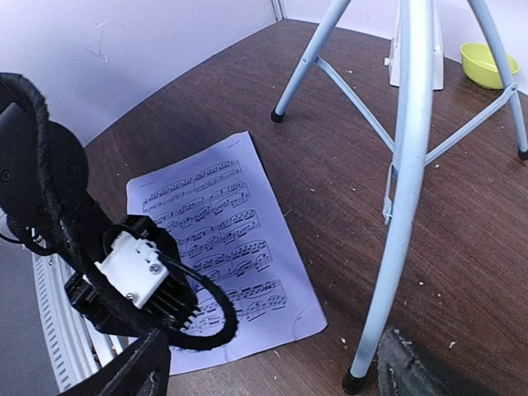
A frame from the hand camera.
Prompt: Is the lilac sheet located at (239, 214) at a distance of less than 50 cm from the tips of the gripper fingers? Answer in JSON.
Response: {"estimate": true}

